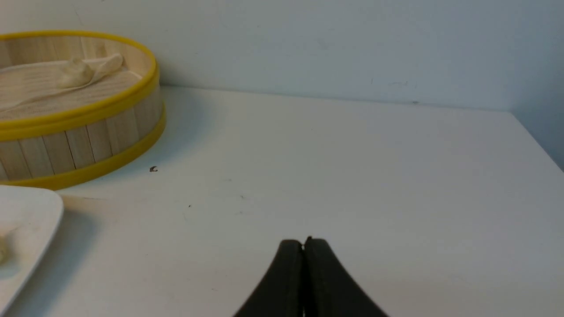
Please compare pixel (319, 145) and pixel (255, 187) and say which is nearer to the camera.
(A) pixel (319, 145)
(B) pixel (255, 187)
(B) pixel (255, 187)

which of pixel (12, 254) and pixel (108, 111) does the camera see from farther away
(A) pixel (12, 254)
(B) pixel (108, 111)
(B) pixel (108, 111)

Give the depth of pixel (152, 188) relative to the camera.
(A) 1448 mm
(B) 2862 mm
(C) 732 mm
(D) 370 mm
(D) 370 mm

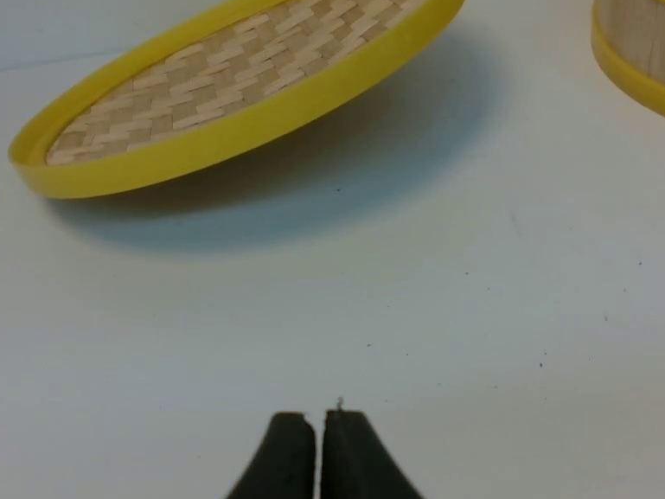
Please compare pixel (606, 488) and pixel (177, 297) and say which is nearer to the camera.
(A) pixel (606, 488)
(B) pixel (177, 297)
(A) pixel (606, 488)

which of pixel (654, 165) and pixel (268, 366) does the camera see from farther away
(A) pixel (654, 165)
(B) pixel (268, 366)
(A) pixel (654, 165)

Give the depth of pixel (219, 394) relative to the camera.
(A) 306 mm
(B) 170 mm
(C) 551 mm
(A) 306 mm

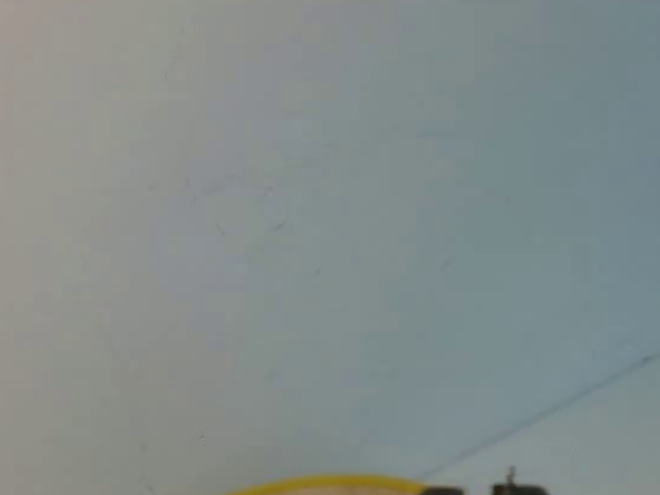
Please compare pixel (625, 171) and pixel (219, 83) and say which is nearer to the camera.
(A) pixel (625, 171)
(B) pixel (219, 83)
(B) pixel (219, 83)

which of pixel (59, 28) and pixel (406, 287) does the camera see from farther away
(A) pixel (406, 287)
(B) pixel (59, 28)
(A) pixel (406, 287)

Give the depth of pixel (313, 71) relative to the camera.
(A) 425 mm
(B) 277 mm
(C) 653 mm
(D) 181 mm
(C) 653 mm

